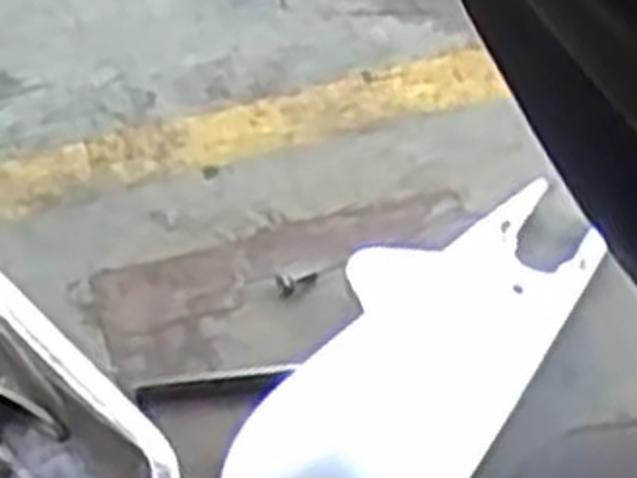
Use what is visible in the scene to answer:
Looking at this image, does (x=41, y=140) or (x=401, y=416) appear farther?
(x=41, y=140)

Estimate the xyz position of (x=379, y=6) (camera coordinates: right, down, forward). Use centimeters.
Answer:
(3.9, -14.7, 89.1)

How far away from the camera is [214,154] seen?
80.8 centimetres

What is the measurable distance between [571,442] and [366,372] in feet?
0.332

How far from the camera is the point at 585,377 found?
66.8 centimetres

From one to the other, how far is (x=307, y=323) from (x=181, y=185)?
12.2 cm

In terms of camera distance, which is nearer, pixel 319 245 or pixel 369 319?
pixel 369 319

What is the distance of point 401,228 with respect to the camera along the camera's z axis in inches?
30.13

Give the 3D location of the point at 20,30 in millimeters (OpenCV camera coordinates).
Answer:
(-189, -132, 902)

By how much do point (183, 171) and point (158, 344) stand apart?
12.4 centimetres

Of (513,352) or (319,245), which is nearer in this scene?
(513,352)

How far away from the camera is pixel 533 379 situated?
663 mm

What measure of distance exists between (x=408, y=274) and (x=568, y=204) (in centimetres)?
11.0

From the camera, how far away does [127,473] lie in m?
0.635

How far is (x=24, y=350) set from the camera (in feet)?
2.211

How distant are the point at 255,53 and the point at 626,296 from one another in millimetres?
289

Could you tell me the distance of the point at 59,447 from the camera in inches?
26.18

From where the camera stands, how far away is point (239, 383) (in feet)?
2.238

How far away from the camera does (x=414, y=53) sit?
86.2 centimetres

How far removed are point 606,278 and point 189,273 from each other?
21.8cm

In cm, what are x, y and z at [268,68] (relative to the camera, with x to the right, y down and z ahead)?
(-3.0, -10.3, 85.5)
